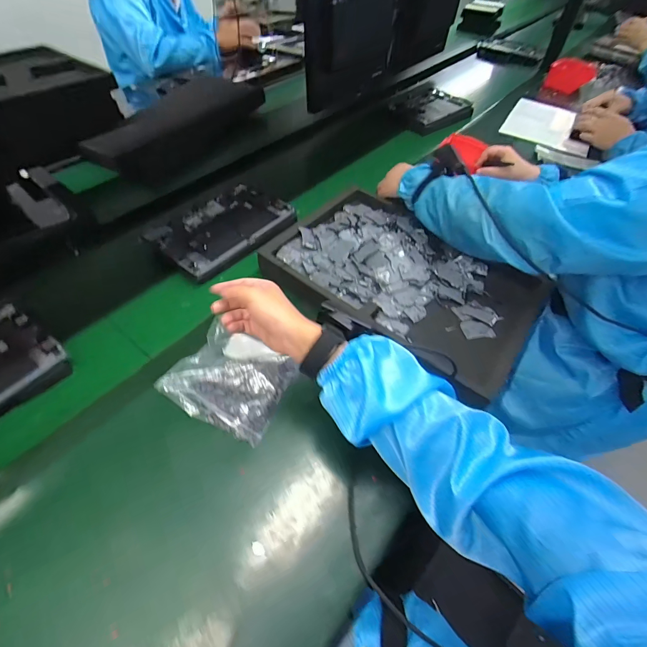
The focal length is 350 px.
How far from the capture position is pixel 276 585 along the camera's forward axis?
1.184 ft

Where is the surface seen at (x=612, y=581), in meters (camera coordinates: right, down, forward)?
(0.181, 0.161, 0.220)

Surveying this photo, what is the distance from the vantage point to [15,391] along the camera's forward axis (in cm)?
45.9

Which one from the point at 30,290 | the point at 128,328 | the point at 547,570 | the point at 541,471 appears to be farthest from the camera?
the point at 30,290

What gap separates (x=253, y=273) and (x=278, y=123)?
0.749m

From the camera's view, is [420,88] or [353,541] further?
[420,88]

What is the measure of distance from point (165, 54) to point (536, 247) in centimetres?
147.1

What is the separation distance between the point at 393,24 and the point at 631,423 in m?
1.173

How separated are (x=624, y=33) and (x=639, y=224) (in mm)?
1654

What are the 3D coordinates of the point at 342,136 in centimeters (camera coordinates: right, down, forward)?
(5.9, -57.6, 108.0)

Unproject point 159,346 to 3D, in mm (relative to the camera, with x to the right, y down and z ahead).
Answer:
(-250, 35, 534)

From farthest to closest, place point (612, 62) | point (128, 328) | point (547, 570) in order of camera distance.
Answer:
1. point (612, 62)
2. point (128, 328)
3. point (547, 570)

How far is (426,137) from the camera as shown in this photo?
1060 mm

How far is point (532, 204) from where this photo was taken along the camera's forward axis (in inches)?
18.30

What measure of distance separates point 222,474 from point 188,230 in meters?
0.457

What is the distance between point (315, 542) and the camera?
15.14 inches

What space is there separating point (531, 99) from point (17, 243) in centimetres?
157.5

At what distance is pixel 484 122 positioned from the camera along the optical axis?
109.5 cm

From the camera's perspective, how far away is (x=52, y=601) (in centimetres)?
34.1

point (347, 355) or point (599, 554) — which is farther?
point (347, 355)

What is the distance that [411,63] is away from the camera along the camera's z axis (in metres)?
1.185

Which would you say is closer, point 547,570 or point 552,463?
point 547,570

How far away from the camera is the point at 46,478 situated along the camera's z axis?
0.402 metres
